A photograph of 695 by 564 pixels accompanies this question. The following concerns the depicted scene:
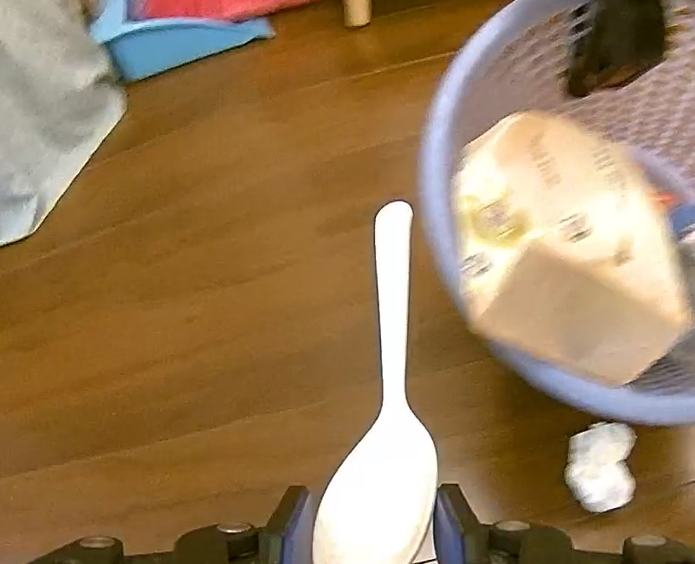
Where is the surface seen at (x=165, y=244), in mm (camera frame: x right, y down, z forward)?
(-200, -44, 673)

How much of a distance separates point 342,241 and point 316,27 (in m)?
0.492

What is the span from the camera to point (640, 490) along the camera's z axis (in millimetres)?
402

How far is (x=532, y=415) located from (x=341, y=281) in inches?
8.59

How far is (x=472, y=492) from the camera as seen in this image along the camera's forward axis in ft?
1.413

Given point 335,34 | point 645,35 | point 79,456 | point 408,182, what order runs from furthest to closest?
point 335,34, point 408,182, point 79,456, point 645,35

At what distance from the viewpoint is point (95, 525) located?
47.3cm

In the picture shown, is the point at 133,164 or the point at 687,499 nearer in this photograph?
the point at 687,499

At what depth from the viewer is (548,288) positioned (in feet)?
0.864

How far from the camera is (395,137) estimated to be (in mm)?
709

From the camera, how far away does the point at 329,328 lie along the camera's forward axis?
1.817 feet

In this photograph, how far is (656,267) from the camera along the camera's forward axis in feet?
0.881

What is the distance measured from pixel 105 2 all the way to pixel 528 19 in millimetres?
848

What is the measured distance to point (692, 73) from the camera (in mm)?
345

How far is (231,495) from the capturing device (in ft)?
1.536

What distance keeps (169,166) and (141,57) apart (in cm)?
24.6

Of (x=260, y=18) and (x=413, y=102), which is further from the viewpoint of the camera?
(x=260, y=18)

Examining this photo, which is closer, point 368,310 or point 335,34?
point 368,310

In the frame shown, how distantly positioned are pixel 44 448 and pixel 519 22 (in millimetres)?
530

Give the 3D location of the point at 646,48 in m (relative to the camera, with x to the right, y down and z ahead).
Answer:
(0.143, -0.119, 0.269)

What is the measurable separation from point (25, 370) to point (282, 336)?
0.957 ft

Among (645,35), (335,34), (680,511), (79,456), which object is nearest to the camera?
(645,35)

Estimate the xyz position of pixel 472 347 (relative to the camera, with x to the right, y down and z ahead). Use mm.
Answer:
(103, 53, 511)
